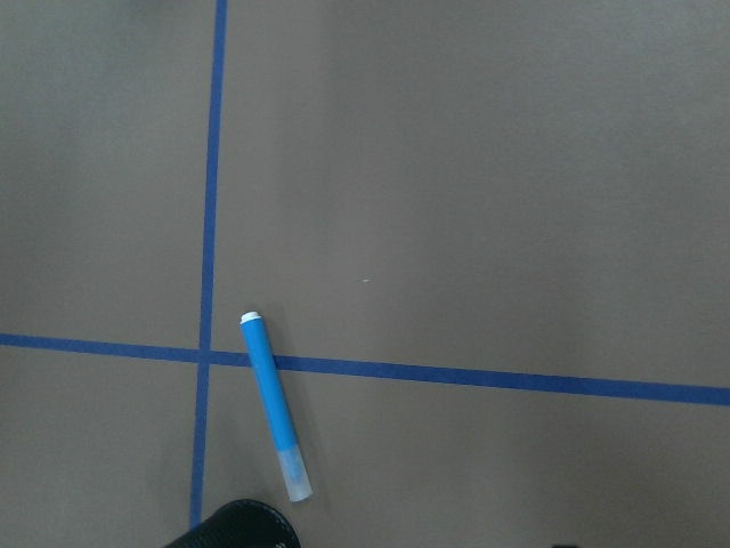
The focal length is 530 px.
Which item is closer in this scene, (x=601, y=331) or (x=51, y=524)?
(x=601, y=331)

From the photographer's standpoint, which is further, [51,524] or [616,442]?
[51,524]

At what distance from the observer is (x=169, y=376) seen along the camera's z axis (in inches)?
15.94

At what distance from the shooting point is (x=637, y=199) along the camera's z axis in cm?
31.1

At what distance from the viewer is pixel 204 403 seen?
39.4 cm

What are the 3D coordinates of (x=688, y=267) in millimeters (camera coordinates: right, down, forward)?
(185, -3, 301)

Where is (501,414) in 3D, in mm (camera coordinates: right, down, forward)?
(85, 89, 328)

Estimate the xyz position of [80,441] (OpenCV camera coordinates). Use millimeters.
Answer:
(-232, 138, 428)

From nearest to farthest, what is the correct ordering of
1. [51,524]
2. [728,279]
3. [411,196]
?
[728,279] → [411,196] → [51,524]

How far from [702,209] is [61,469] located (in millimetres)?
504

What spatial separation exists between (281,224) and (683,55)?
0.903 feet

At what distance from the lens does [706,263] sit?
0.978ft

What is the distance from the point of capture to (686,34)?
1.009ft

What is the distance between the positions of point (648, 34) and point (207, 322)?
0.35m

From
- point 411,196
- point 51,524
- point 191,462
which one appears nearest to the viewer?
point 411,196

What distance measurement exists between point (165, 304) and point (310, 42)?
8.89 inches

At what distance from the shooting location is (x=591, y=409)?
1.026 feet

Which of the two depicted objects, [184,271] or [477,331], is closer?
[477,331]

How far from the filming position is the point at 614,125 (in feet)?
1.04

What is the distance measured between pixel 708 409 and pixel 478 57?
0.25m

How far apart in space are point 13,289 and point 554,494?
1.518ft

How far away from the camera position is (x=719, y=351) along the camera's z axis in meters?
0.29

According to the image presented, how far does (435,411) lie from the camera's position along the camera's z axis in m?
0.34
